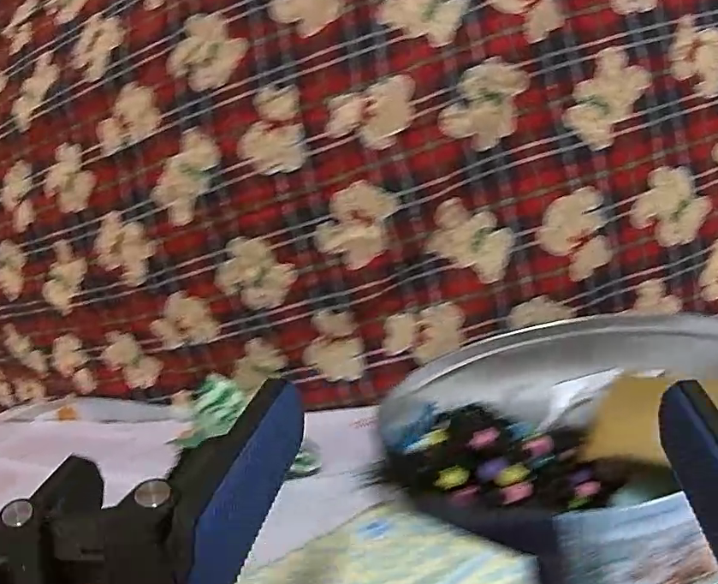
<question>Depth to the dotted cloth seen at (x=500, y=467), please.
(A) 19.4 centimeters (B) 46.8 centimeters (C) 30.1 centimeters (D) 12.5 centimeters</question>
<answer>A</answer>
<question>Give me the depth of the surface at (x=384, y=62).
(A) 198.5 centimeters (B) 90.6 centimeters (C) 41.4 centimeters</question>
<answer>C</answer>
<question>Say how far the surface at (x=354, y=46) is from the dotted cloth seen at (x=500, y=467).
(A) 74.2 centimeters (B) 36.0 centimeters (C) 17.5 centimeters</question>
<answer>B</answer>
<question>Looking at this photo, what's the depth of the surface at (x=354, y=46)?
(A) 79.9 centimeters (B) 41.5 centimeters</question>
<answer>B</answer>
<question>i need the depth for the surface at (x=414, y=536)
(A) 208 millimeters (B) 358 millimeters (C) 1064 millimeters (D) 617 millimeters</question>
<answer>A</answer>
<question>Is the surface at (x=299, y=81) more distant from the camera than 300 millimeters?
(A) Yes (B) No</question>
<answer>A</answer>
